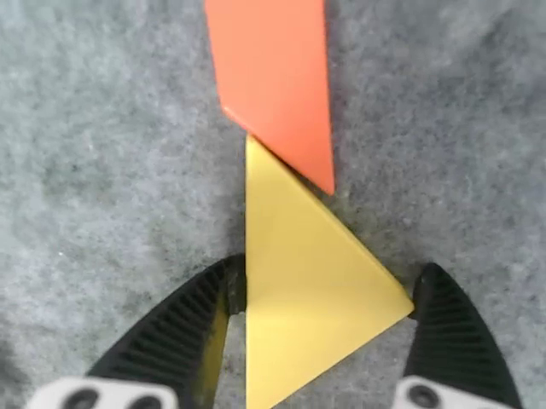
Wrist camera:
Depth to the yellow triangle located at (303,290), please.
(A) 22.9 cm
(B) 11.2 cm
B
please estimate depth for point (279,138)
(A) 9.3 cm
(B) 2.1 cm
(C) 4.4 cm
A
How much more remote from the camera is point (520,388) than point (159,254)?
2.1 cm
